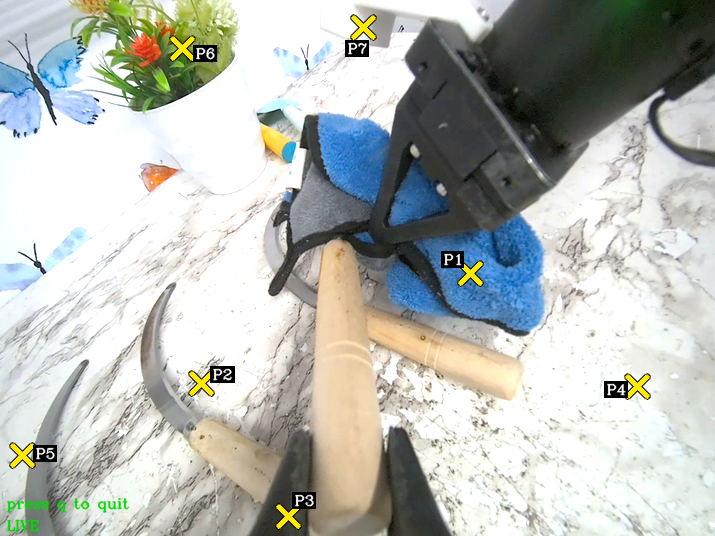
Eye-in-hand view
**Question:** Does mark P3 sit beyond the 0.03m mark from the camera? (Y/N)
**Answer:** Y

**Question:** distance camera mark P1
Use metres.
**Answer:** 0.139

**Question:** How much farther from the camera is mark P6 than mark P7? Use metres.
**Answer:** 0.144

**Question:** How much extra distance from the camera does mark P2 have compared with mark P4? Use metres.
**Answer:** 0.055

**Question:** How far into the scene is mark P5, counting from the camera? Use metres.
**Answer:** 0.228

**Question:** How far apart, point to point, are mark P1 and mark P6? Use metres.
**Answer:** 0.321

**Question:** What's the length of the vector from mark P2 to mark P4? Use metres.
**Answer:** 0.287

